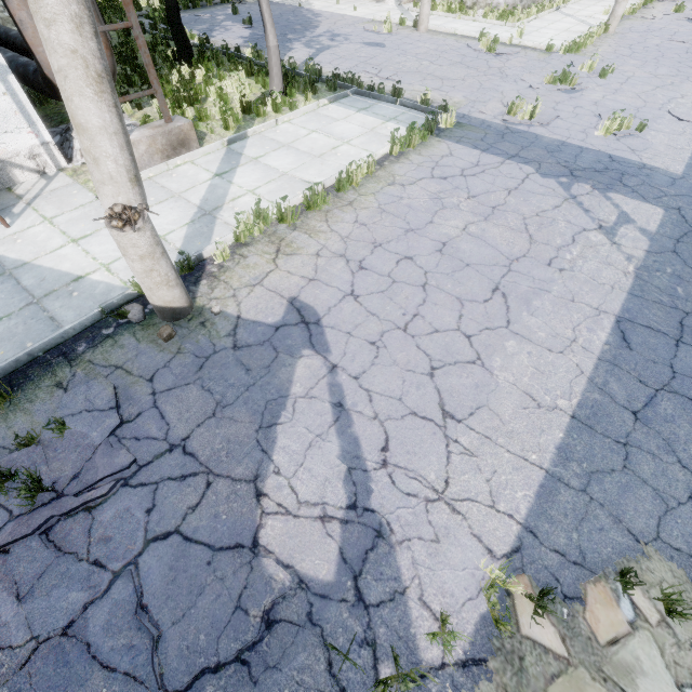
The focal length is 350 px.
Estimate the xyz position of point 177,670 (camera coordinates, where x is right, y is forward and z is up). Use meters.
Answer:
(-1.25, 2.57, -2.42)

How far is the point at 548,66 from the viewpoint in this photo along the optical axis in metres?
12.5

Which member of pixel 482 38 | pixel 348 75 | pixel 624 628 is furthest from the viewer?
pixel 482 38

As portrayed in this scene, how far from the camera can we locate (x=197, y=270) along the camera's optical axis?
541 cm

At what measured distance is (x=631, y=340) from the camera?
4.63 meters

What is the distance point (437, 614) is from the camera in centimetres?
282

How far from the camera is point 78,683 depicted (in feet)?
8.38

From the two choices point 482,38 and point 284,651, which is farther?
point 482,38

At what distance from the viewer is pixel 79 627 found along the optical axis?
272cm

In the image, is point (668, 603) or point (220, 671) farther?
point (668, 603)

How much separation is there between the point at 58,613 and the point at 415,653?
2871 millimetres

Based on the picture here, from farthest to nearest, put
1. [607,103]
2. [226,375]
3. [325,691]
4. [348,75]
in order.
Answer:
1. [348,75]
2. [607,103]
3. [226,375]
4. [325,691]

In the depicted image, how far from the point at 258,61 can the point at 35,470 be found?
46.0ft

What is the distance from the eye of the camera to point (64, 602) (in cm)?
284

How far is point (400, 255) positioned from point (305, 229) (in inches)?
69.5

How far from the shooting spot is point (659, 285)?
5.30 metres

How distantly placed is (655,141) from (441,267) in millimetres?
7859

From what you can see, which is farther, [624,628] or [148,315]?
[148,315]

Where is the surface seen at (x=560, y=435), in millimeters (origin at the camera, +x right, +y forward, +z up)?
(2352, 3791, -977)

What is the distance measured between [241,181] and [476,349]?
582cm

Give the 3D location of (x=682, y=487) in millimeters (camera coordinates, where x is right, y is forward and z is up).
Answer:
(3371, 3463, -1412)

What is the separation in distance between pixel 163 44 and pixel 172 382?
52.0 ft

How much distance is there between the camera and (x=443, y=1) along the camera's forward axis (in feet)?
58.7
